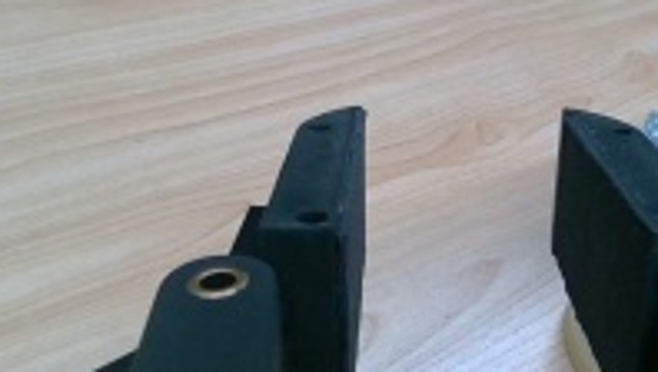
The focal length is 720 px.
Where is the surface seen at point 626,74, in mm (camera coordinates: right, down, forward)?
(145, -54, 336)

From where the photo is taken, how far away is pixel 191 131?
0.961 ft

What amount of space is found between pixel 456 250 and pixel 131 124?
0.138 meters

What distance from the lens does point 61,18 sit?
34.0cm

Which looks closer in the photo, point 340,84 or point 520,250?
point 520,250

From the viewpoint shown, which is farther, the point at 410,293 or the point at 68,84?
the point at 68,84

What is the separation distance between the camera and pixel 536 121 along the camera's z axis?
308 mm

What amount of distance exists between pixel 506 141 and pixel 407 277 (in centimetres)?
8.5

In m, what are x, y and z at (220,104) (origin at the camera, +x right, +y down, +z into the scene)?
(-0.044, -0.034, 0.305)

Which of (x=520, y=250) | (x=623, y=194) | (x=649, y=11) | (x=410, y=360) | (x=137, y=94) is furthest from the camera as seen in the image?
(x=649, y=11)

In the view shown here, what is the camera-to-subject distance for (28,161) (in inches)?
10.93

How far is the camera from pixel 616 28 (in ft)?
1.191

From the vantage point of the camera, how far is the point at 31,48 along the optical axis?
0.324 metres

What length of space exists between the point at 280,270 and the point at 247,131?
221 millimetres

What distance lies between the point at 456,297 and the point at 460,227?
31 millimetres

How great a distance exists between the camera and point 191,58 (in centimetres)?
32.5

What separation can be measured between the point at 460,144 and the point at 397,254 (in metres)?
0.065

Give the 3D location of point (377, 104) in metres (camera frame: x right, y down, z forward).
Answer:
(0.021, -0.036, 0.310)

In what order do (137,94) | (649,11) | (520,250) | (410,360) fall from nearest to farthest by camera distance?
(410,360), (520,250), (137,94), (649,11)

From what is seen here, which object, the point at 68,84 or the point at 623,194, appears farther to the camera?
the point at 68,84

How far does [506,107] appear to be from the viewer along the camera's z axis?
0.312m

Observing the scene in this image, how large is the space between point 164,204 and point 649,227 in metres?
0.214

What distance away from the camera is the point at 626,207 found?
78 millimetres
